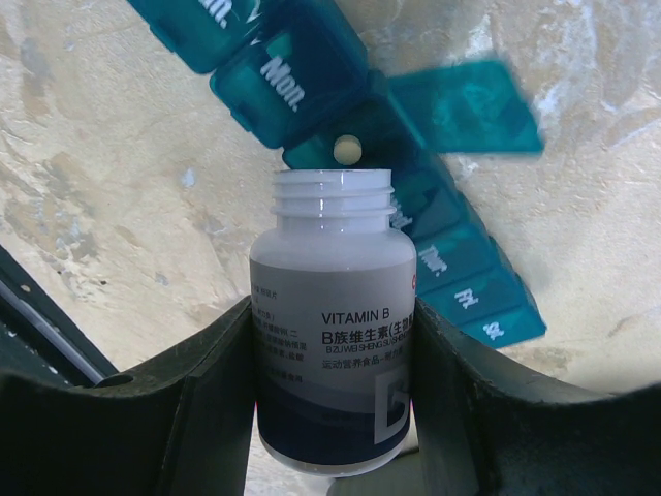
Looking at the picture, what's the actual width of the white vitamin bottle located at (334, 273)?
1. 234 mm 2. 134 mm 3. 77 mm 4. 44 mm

4.

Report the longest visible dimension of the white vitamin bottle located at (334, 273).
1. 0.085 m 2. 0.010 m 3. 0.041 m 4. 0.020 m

1.

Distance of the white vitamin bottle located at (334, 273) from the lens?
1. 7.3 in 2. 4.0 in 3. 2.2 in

2.

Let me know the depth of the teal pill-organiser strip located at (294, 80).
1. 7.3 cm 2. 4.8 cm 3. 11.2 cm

3.

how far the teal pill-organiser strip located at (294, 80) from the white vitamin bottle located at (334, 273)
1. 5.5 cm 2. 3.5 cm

1.

